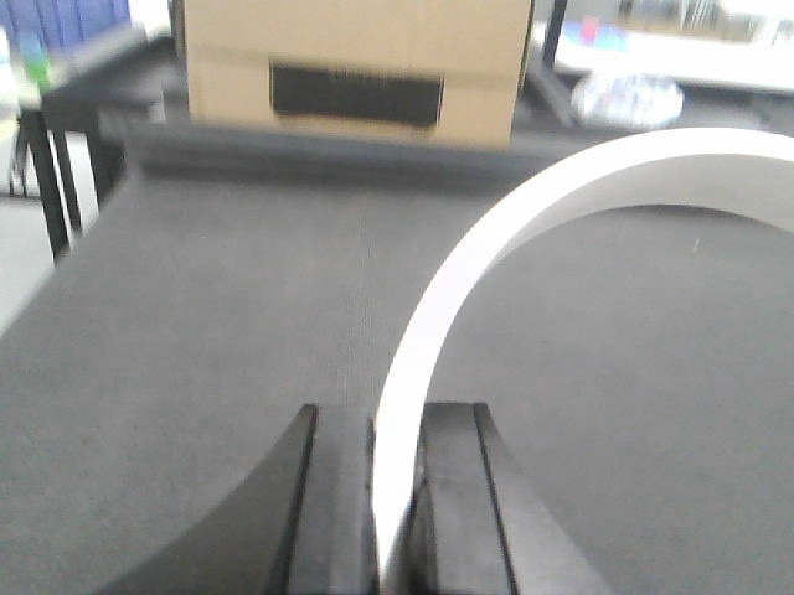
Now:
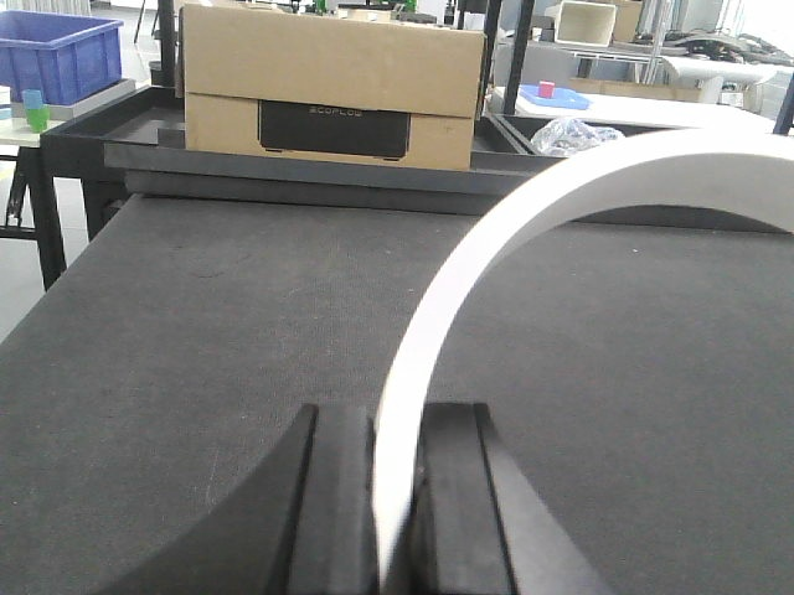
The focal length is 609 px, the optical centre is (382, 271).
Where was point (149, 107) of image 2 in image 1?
[158, 53]
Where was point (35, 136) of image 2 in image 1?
[34, 88]
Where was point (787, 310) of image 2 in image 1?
out of view
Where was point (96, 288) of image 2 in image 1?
[87, 287]
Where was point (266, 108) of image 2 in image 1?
[278, 68]
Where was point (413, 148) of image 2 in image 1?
[446, 115]
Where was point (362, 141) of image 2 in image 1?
[388, 107]
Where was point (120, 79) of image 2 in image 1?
[128, 21]
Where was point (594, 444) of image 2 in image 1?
[662, 504]
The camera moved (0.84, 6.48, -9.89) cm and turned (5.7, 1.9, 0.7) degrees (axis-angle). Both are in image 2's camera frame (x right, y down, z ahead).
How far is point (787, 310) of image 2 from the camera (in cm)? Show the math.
Match in image 1: out of view, so can't triangulate
Depth by eye ≈ 83.1 cm
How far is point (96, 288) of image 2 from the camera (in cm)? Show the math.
Match in image 1: (87, 287)
Lens distortion: small
Without the rotation = (87, 287) rotated by (-5.7, -1.9, -0.7) degrees = (60, 353)
Shift in y = 353 - 288 = 65 px
Pixels from centre = 353 - 271 = 82 px
Depth = (focal length * move down - pixels from centre * move ahead) / shift = (609 * 6.48 - 82 * (-9.89)) / 65 = (3946.32 - (-810.98)) / 65 = 4757.3 / 65 = 73.2 cm
